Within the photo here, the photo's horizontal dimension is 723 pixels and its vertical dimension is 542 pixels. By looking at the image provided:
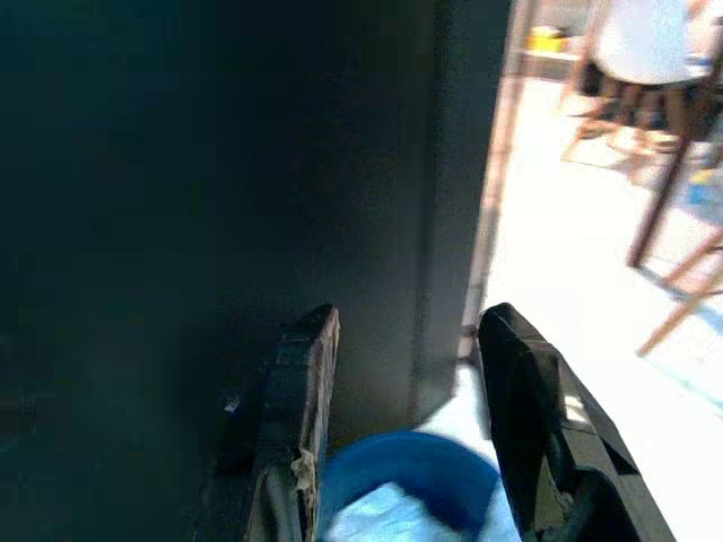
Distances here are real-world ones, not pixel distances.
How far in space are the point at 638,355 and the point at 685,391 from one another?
116mm

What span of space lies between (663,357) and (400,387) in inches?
27.41

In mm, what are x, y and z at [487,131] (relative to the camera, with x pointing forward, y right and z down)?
(641, 174, -190)

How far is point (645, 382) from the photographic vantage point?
100.6cm

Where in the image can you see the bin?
(418,463)

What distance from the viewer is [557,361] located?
0.258 feet

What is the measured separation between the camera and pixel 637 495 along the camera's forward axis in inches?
2.41

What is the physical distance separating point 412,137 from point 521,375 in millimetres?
480

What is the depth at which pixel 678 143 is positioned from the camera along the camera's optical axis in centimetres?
116.8

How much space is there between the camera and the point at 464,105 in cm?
57.3

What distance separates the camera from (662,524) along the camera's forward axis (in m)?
0.061

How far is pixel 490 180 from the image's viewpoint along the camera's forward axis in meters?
0.717

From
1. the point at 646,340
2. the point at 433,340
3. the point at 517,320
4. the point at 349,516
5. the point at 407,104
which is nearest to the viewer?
the point at 517,320

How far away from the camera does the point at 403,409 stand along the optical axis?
832mm

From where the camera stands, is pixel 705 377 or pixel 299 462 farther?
pixel 705 377

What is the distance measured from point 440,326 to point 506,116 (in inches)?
14.16

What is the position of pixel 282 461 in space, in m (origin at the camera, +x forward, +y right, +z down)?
(0.065, -0.011, 0.028)

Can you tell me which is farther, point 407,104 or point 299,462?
point 407,104
